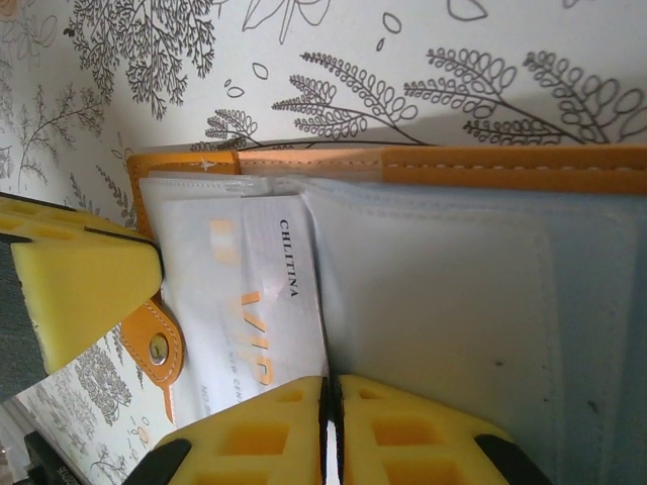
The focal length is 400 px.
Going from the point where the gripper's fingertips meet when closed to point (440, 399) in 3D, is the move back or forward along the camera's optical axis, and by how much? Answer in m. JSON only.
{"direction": "back", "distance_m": 0.019}

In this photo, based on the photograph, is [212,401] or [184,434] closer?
[184,434]

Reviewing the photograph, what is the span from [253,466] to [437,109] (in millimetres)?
65

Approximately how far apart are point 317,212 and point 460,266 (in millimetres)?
30

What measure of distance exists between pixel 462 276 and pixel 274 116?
0.185ft

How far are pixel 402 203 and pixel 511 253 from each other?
1.9 centimetres

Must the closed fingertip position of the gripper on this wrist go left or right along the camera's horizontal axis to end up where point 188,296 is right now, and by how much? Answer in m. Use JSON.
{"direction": "left", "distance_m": 0.042}

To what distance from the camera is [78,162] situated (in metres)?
0.166

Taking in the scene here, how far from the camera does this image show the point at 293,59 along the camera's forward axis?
85mm

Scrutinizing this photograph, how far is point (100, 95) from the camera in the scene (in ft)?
0.461

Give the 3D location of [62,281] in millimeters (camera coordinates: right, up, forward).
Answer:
(-67, -10, 99)

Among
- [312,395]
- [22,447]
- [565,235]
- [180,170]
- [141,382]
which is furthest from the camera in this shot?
[22,447]

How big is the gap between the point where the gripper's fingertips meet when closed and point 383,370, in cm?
1.9

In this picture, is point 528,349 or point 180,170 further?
point 180,170

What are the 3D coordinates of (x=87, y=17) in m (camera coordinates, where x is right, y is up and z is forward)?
(-0.082, 0.077, 0.133)

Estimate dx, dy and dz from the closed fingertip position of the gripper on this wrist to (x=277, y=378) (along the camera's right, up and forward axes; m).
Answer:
(-0.014, 0.001, 0.007)

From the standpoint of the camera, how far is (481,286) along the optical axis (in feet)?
0.209

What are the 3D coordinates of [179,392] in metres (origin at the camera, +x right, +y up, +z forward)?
(-0.051, -0.053, 0.137)

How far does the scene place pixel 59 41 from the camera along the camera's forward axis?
0.492ft

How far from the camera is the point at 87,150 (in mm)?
158

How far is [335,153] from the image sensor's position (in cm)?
8.1

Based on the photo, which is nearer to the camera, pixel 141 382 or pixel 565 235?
pixel 565 235

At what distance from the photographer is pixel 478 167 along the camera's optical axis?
64 mm

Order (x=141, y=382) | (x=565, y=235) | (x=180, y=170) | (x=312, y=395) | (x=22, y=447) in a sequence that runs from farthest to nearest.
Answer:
(x=22, y=447)
(x=141, y=382)
(x=180, y=170)
(x=312, y=395)
(x=565, y=235)

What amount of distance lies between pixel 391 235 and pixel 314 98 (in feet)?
0.116

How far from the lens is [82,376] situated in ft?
0.787

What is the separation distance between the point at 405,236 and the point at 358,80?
3.3cm
